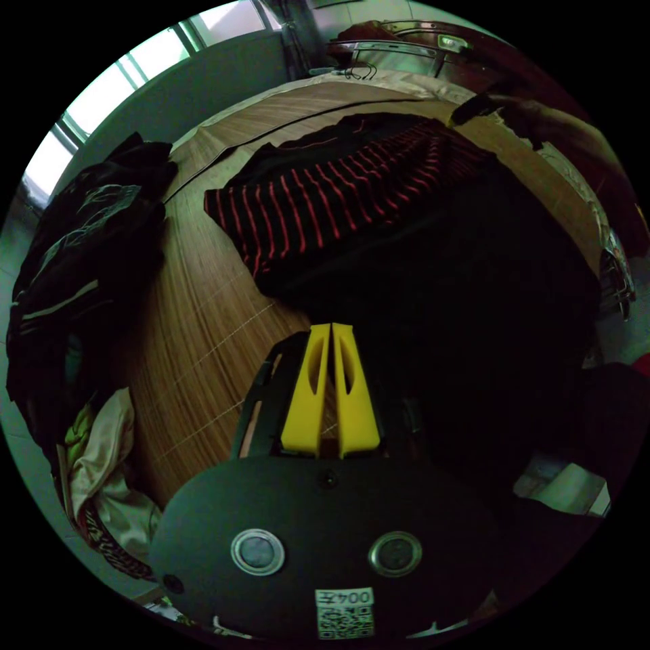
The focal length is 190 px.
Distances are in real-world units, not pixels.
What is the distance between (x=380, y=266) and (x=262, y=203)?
18.9cm

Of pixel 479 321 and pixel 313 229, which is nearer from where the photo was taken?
pixel 479 321

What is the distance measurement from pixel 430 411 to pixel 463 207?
27.3 centimetres

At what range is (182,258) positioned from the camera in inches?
9.88

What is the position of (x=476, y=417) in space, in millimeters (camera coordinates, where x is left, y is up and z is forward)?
(-147, -85, 142)

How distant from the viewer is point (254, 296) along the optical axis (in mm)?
212

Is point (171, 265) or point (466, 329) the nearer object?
point (466, 329)

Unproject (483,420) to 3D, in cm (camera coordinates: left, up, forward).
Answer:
(-15.6, -9.0, 14.0)

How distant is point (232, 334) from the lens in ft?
0.676

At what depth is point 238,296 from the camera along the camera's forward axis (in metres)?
0.216

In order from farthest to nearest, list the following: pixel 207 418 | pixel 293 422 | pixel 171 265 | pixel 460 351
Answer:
1. pixel 171 265
2. pixel 207 418
3. pixel 460 351
4. pixel 293 422

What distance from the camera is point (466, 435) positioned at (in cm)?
14.0

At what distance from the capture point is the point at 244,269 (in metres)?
0.224

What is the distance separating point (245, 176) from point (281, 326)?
296 mm

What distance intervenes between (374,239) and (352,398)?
17.9 cm

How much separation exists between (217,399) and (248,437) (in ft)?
0.540

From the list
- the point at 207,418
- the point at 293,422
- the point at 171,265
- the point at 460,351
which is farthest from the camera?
the point at 171,265

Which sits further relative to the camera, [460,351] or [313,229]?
[313,229]

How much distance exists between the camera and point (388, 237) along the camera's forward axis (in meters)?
0.194

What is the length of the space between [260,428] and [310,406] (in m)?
0.022

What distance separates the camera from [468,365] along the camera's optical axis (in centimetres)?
15.5

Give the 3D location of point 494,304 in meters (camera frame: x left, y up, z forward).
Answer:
(-0.187, 0.030, 0.163)

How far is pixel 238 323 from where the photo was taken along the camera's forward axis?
0.208 m
